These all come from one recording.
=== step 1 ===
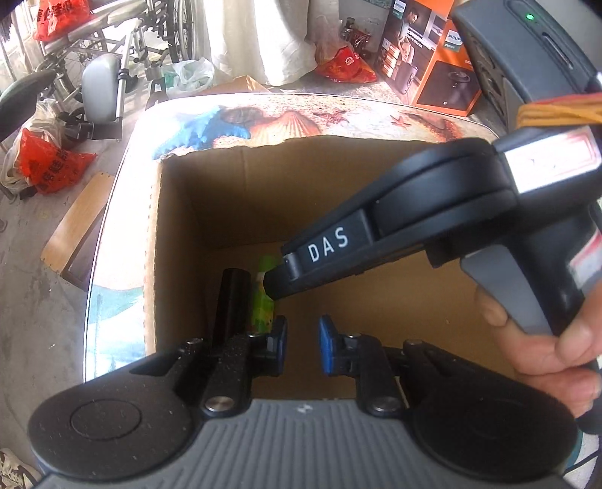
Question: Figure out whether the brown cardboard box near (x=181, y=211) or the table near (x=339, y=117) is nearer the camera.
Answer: The brown cardboard box is closer to the camera.

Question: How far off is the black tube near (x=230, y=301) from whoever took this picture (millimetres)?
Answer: Approximately 200 mm.

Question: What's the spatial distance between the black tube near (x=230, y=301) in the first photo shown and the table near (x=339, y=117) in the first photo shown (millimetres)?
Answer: That's roughly 286 mm.

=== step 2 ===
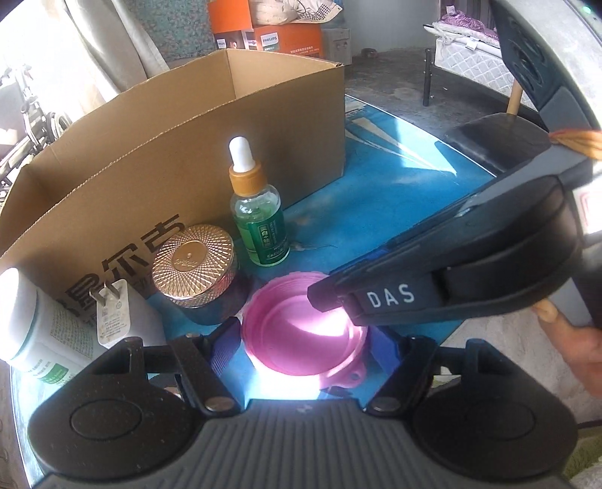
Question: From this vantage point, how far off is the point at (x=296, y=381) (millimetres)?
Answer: Roughly 125 mm from the viewpoint.

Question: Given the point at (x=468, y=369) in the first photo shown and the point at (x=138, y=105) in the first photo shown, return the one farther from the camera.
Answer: The point at (x=138, y=105) in the first photo shown, I'd say.

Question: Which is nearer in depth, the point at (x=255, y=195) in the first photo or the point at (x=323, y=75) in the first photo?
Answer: The point at (x=255, y=195) in the first photo is in front.

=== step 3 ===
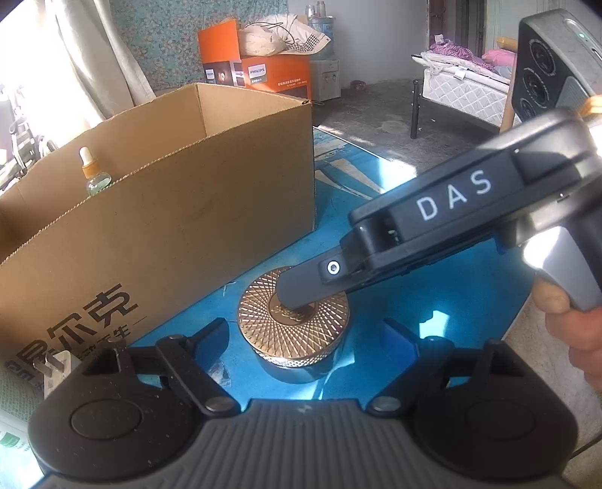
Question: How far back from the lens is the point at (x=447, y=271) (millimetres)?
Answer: Roughly 213 mm from the viewpoint.

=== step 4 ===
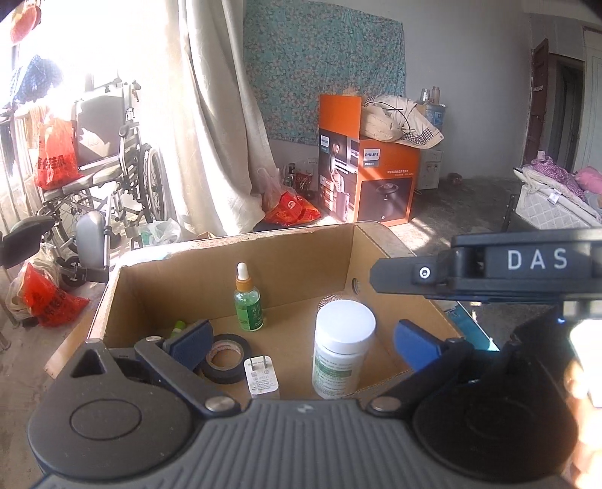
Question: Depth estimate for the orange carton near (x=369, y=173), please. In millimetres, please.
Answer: About 1412 mm.

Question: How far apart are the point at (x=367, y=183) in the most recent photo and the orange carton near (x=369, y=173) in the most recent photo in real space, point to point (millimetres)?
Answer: Roughly 58 mm in a straight line.

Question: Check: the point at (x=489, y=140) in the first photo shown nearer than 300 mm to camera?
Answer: no

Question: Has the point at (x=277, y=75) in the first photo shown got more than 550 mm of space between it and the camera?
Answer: yes

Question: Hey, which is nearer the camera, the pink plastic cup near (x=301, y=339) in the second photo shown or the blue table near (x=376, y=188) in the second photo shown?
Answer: The pink plastic cup is closer.

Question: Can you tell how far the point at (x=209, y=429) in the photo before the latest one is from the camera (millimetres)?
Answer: The depth is 51 mm.

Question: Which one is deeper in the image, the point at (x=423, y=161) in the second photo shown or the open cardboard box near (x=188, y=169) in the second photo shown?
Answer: The point at (x=423, y=161) in the second photo shown is the farther one.

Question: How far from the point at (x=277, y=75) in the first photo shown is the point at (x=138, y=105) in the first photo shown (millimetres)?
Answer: Somewhere around 676 mm.

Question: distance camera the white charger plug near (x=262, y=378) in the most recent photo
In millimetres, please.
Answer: That's 264 mm.

